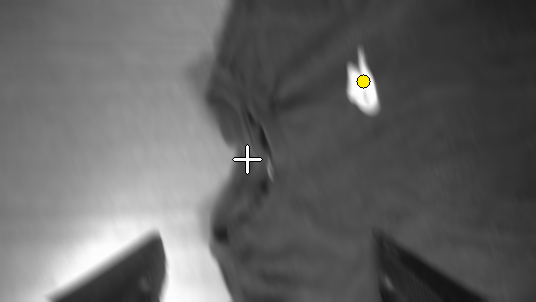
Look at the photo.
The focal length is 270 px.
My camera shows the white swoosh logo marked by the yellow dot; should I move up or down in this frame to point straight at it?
Up
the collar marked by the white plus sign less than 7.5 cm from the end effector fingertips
No
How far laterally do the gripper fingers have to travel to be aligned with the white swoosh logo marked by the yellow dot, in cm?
Right 8.5 cm
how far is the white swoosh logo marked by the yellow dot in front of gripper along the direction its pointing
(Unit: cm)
17.9 cm
